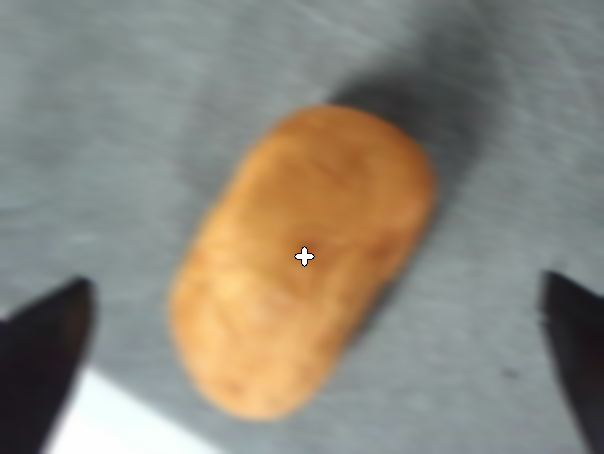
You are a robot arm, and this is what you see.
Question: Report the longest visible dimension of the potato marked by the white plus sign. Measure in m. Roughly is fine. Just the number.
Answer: 0.09

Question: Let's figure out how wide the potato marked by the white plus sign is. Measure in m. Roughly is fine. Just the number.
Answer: 0.05

